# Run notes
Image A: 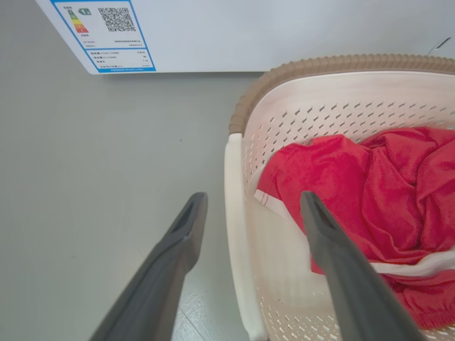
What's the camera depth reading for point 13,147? about 32.5 centimeters
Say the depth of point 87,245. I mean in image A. about 28.4 centimeters
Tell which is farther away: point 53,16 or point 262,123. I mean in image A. point 53,16
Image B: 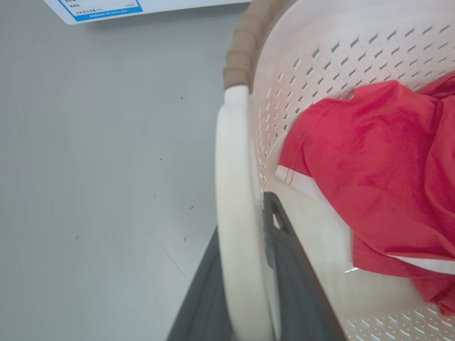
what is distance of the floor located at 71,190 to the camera about 25.1 centimeters
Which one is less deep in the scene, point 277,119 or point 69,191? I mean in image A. point 277,119
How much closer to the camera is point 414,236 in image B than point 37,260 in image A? 11.7 centimeters
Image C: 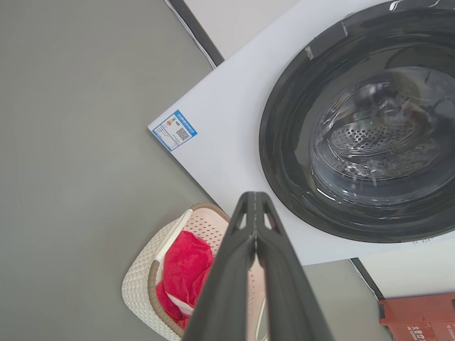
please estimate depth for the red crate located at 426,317 about 155.3 centimeters
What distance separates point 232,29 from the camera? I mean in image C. about 109.4 centimeters
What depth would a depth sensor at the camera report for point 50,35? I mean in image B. about 28.6 centimeters
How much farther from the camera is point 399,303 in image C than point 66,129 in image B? 147.1 centimeters
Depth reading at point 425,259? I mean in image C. about 146.7 centimeters
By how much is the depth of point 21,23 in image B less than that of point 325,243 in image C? 35.8 centimeters
